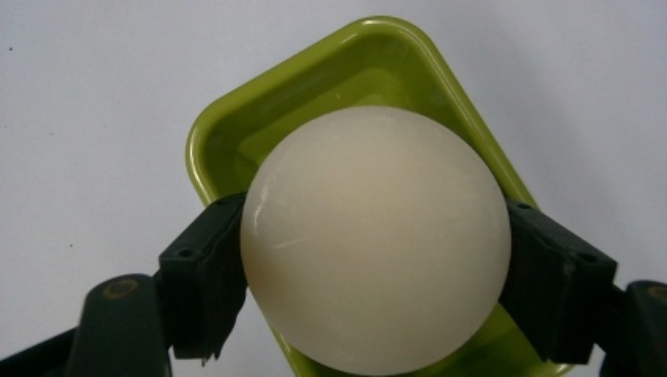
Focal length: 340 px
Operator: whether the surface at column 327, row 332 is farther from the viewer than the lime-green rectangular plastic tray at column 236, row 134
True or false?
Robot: false
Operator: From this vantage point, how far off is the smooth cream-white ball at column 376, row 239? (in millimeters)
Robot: 70 mm
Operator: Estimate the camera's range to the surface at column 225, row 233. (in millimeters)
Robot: 74 mm
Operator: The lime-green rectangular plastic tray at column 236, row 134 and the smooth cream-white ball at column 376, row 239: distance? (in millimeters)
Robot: 75 mm
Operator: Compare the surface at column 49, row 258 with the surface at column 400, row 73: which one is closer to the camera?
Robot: the surface at column 400, row 73
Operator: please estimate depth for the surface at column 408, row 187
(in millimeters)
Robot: 70 mm
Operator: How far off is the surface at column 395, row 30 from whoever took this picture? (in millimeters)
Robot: 112 mm
